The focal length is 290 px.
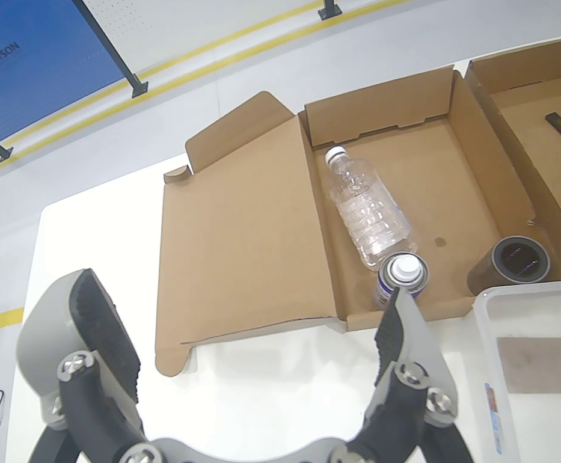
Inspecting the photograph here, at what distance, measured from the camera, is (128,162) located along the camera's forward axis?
1.881 m

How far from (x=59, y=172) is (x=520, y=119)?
257.6cm

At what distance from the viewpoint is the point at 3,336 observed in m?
1.354

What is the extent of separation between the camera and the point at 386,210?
14.20 inches

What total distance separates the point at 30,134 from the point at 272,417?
3.217m

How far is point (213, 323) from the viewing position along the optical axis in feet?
1.205

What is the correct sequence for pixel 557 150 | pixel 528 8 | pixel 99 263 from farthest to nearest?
pixel 528 8 > pixel 99 263 > pixel 557 150

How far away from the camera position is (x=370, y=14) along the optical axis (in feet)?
6.586

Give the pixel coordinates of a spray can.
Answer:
[400,281]

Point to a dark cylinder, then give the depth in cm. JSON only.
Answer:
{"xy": [518, 261], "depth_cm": 30.1}

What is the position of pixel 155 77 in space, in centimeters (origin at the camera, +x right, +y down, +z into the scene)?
(-97.5, -120.4, 228.4)

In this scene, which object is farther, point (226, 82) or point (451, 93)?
point (226, 82)

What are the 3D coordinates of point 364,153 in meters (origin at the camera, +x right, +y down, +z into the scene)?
(0.128, -0.118, 0.475)

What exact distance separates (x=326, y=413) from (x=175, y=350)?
0.211 m

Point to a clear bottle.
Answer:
(368, 214)

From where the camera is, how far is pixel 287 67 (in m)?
1.940

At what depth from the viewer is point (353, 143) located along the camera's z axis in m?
0.489

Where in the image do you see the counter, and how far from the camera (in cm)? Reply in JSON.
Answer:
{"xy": [95, 242], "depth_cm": 51.3}

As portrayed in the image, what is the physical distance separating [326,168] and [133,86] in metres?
2.403

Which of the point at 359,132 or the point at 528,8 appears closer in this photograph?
the point at 359,132

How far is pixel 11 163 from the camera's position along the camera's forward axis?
7.476 feet
